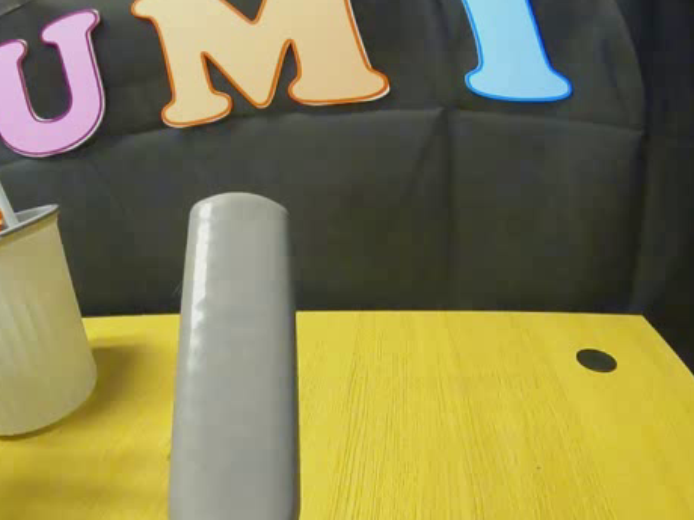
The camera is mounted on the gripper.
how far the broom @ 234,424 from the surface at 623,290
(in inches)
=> 30.7 in.
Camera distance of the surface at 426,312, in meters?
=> 0.663 m.
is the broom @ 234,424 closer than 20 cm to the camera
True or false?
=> True.
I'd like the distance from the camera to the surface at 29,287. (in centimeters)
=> 37.9 cm.
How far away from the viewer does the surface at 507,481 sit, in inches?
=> 13.5 in.
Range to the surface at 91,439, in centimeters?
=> 39.2 cm.
